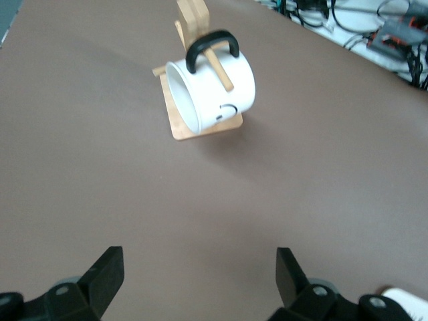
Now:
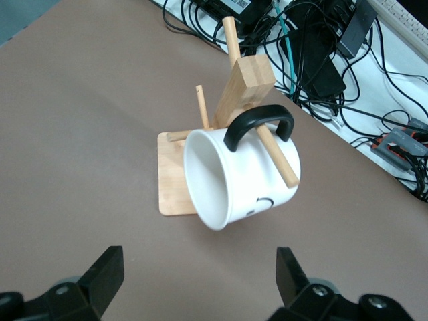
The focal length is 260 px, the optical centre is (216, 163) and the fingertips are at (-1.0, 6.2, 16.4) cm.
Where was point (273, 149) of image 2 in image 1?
[215, 65]
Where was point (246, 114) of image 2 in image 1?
[196, 43]
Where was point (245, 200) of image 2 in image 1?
[211, 109]
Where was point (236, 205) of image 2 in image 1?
[203, 113]
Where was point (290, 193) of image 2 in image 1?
[248, 98]
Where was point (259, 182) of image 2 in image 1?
[218, 93]
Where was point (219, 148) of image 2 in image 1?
[182, 73]
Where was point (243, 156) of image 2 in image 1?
[202, 75]
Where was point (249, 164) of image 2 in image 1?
[207, 80]
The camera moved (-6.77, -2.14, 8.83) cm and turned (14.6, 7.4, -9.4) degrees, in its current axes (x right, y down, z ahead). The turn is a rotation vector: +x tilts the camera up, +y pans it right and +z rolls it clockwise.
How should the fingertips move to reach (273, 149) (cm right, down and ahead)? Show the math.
Same point in image 1: (215, 65)
Lens distortion: small
With the camera's turn undone = (215, 65) rotated by (-14.6, -7.4, 9.4) degrees = (192, 133)
Parallax in x = 192 - 273 = -81 px
Pixels from centre = 192 - 216 = -24 px
Depth = (focal length * move right - pixels from centre * move ahead) / parallax = (260 * (-6.77) - (-24) * 8.83) / (-81) = (-1760.2 - (-211.92)) / (-81) = -1548.28 / (-81) = 19.1 cm
Right of the camera = (x - centre x) * depth / focal length = (273 - 216) * 19.1 / 260 = 4.2 cm
Down from the camera = (y - centre y) * depth / focal length = (149 - 163) * 19.1 / 260 = -1.0 cm
From the fingertips = (right, down, depth) - fingertips = (4.2, -1.0, 19.1) - (-1.0, 6.2, 16.4) = (5.2, -7.2, 2.7) cm
Is that point where the fingertips would close? no
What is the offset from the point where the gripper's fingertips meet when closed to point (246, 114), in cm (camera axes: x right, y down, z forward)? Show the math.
Same point in image 1: (196, 43)
Lens distortion: small
With the camera's turn undone = (196, 43) rotated by (-14.6, -7.4, 9.4) degrees = (178, 111)
Parallax in x = 178 - 246 = -68 px
Pixels from centre = 178 - 216 = -38 px
Depth = (focal length * move right - pixels from centre * move ahead) / parallax = (260 * (-6.77) - (-38) * 8.83) / (-68) = (-1760.2 - (-335.54)) / (-68) = -1424.66 / (-68) = 21.0 cm
Right of the camera = (x - centre x) * depth / focal length = (246 - 216) * 21.0 / 260 = 2.4 cm
Down from the camera = (y - centre y) * depth / focal length = (114 - 163) * 21.0 / 260 = -4.0 cm
From the fingertips = (right, down, depth) - fingertips = (2.4, -4.0, 21.0) - (-1.0, 6.2, 16.4) = (3.4, -10.2, 4.6) cm
Is that point where the fingertips would close? no
